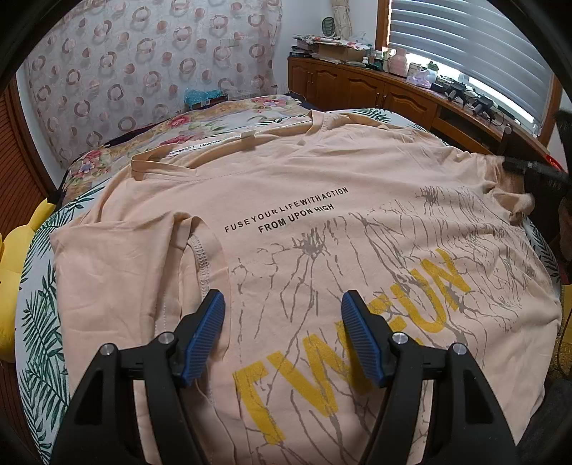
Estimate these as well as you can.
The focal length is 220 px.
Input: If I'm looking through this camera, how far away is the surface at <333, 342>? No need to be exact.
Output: 107 millimeters.
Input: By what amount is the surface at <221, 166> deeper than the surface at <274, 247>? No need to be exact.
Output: 63 millimeters.
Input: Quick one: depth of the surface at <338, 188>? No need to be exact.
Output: 182 millimeters.
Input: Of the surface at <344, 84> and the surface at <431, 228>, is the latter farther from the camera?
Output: No.
